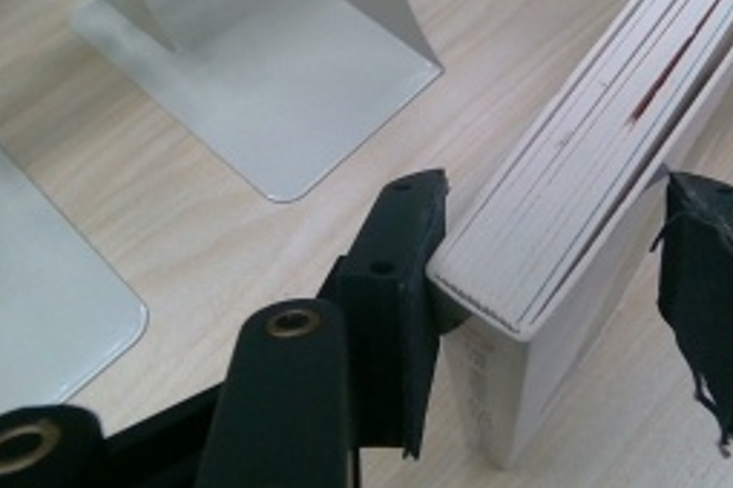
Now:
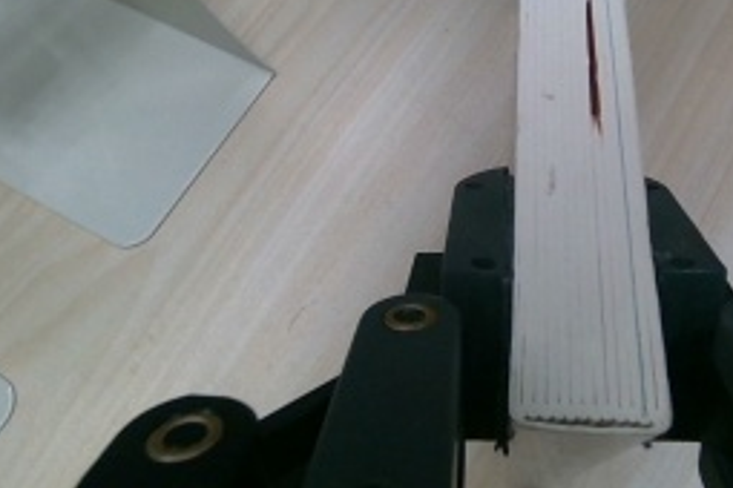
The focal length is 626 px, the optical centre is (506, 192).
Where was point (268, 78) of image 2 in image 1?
[436, 74]
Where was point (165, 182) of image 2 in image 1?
[324, 148]
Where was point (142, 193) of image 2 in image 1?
[300, 154]
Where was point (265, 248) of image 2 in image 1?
hidden
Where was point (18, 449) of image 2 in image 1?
[141, 372]
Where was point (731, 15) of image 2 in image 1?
out of view
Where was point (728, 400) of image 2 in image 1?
on the gripper
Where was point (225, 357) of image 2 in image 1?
hidden
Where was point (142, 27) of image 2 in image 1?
out of view
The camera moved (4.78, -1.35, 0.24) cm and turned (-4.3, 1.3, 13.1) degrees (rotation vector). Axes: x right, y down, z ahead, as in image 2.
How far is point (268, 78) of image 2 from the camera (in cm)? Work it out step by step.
In image 1: (436, 74)
Lens distortion: small
With the camera's turn undone = (436, 74) rotated by (4.3, -1.3, -13.1) degrees = (390, 46)
Shift in x = 390 − 268 = 122 px
Pixels from centre = 390 − 506 = -116 px
Depth = (focal length × move right − pixels from centre × move ahead) ÷ shift = (626 × 4.78 − (-116) × 0.24) ÷ 122 = (2992.28 − (-27.84)) ÷ 122 = 3020.12 ÷ 122 = 24.8 cm
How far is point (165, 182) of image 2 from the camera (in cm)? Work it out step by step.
In image 1: (324, 148)
Lens distortion: small
With the camera's turn undone = (324, 148) rotated by (4.3, -1.3, -13.1) degrees = (297, 145)
Shift in x = 297 − 165 = 132 px
Pixels from centre = 297 − 506 = -209 px
Depth = (focal length × move right − pixels from centre × move ahead) ÷ shift = (626 × 4.78 − (-209) × 0.24) ÷ 132 = (2992.28 − (-50.16)) ÷ 132 = 3042.44 ÷ 132 = 23.0 cm
